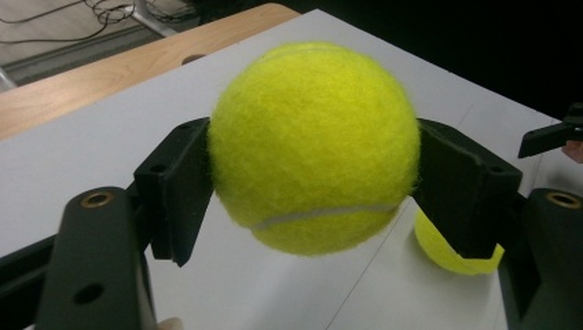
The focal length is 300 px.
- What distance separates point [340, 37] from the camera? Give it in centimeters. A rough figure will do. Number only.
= 48
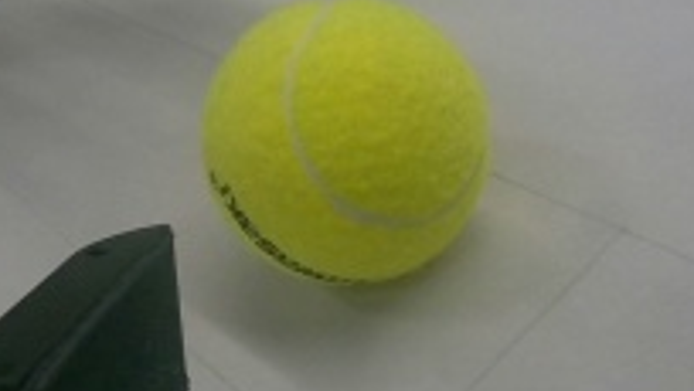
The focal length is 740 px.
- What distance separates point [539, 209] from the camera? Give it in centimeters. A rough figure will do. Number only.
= 19
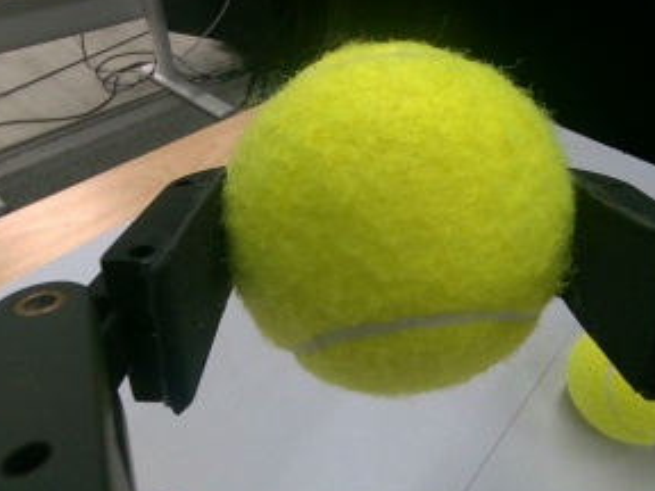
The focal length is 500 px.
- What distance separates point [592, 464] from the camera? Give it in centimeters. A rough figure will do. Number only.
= 26
